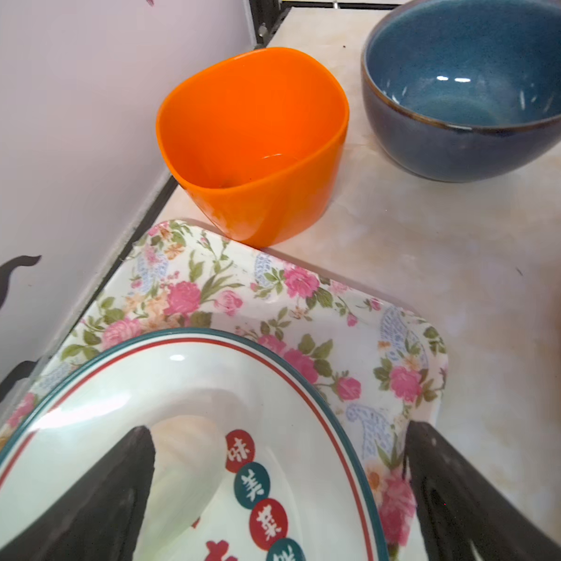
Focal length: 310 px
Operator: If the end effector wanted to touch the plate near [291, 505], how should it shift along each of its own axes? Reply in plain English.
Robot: In the gripper's own frame, the offset from the fingertips to the plate near [291, 505] is 8 millimetres to the right, 73 millimetres down and 23 millimetres forward.
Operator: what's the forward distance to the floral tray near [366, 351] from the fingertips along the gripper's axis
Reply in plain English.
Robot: For the fingertips to be even with the floral tray, the arm must advance 82 millimetres.
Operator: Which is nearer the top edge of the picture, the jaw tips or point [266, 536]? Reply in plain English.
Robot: The jaw tips are nearer the top of the picture than point [266, 536].
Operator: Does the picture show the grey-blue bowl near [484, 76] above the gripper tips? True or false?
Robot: True.
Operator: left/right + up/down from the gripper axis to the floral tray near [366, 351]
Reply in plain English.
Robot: The alignment correction needed for the floral tray near [366, 351] in the gripper's frame is 54 millimetres to the right and 36 millimetres down.
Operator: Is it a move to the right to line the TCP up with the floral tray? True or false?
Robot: True.
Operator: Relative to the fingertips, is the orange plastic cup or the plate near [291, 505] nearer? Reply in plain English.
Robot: Looking at the orange plastic cup and the plate near [291, 505], the one closer to the robot's fingers is the plate.
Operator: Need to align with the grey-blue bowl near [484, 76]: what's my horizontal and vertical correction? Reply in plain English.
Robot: The planar move that aligns the end effector with the grey-blue bowl is 160 millimetres to the right and 102 millimetres up.
